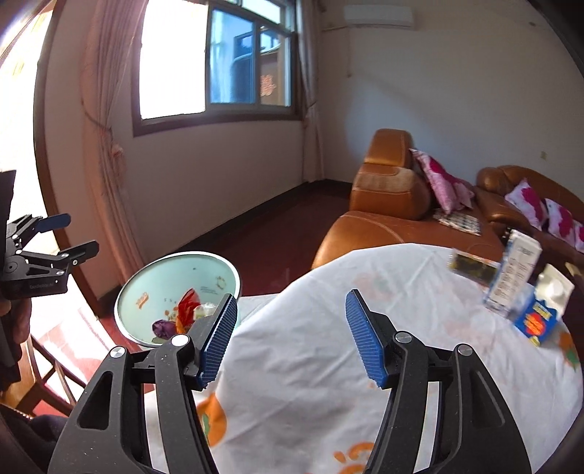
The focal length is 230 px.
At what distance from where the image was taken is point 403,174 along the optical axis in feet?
3.593

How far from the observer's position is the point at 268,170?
6.567 feet

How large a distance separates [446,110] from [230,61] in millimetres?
2205

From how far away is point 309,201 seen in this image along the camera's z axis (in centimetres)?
247.1

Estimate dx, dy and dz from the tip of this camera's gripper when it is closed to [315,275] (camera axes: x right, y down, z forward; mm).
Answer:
(38, 19, 207)

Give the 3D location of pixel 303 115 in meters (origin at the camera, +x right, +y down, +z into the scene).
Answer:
(0.161, -1.380, 2.237)

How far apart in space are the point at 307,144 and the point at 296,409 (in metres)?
2.561

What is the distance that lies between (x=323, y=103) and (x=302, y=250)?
187.9 cm

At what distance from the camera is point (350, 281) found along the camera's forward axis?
322 millimetres

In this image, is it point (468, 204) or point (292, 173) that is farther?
point (292, 173)

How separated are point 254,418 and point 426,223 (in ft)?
3.858

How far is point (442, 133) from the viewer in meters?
1.837

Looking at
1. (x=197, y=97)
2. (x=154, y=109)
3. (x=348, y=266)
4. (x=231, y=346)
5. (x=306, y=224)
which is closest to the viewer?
(x=231, y=346)

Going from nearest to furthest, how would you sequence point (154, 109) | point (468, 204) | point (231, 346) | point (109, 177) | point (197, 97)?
point (231, 346)
point (109, 177)
point (154, 109)
point (197, 97)
point (468, 204)

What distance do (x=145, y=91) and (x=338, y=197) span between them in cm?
223.1

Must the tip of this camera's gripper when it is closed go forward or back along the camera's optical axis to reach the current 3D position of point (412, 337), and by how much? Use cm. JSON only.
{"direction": "back", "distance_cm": 5.9}

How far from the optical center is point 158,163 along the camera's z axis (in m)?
1.078

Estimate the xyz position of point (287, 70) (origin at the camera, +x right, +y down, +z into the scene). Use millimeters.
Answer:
(-17, -1807, 1917)

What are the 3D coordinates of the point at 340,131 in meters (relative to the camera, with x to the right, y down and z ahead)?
(0.608, -1.275, 2.409)

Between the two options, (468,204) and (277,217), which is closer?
(468,204)

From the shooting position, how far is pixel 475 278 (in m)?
0.302

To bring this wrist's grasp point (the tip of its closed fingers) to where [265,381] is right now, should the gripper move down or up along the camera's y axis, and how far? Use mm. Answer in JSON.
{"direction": "down", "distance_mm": 99}

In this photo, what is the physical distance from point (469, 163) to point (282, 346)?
8.947 ft

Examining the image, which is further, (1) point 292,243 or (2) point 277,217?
(2) point 277,217

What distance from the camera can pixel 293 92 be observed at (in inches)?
81.38

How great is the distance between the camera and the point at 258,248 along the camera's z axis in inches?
64.19

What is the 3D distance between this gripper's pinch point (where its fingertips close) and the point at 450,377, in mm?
95
